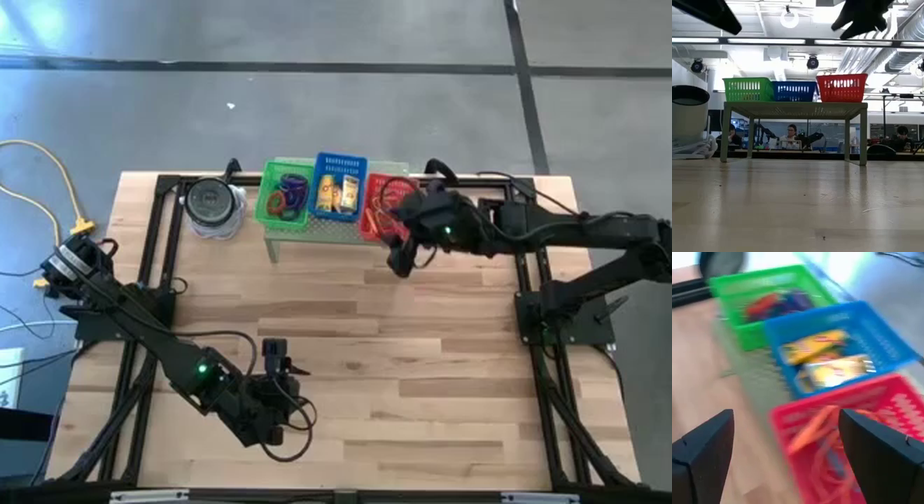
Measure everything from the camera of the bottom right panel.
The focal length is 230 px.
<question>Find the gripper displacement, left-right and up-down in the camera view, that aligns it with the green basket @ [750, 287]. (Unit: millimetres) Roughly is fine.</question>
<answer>41 to the left; 63 up</answer>
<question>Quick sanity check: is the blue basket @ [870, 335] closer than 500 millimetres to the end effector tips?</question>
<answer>yep</answer>
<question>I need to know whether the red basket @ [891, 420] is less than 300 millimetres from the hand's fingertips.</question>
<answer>yep</answer>
